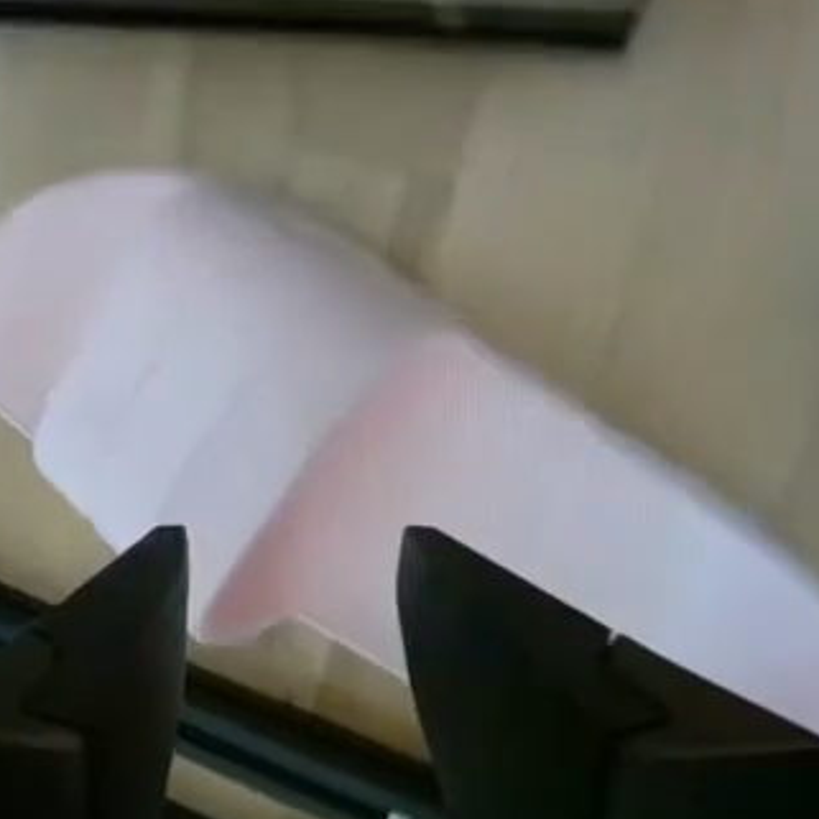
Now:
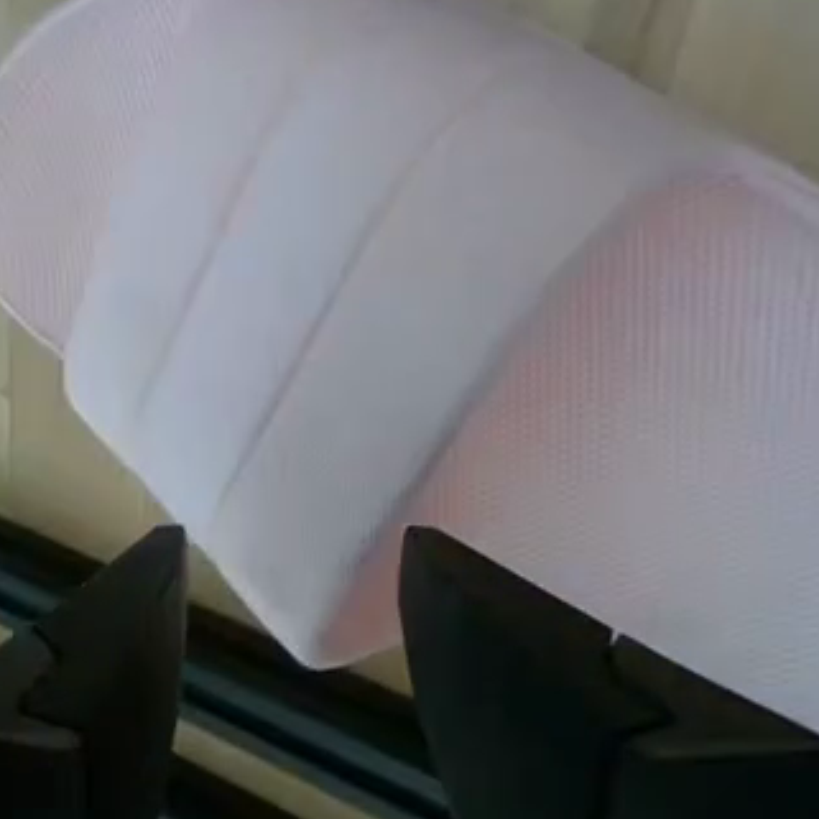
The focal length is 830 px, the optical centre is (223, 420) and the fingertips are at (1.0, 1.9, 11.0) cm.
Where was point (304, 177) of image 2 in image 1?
[211, 333]
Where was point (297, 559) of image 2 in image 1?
[199, 573]
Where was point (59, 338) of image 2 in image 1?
[29, 423]
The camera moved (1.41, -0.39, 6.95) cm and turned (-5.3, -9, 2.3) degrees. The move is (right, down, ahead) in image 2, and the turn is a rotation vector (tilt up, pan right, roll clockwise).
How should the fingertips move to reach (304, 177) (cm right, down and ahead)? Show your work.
In image 1: (211, 333)
Lens distortion: small
Corrected for the turn = (211, 333) rotated by (5.3, 9, -2.3) degrees = (338, 251)
Disparity in y = 251 - 177 = 74 px
Pixels from centre = 251 - 420 = -169 px
Depth = (focal length * move down - pixels from centre * move ahead) / disparity = (830 * (-0.39) - (-169) * 6.95) / 74 = (-323.7 - (-1174.55)) / 74 = 850.85 / 74 = 11.5 cm
Right of the camera = (x - centre x) * depth / focal length = (304 - 223) * 11.5 / 830 = 1.1 cm
Down from the camera = (y - centre y) * depth / focal length = (177 - 420) * 11.5 / 830 = -3.4 cm
From the fingertips = (right, down, depth) - fingertips = (1.1, -3.4, 11.5) - (1.0, 1.9, 11.0) = (0.1, -5.3, 0.5) cm
Between the fingers? no
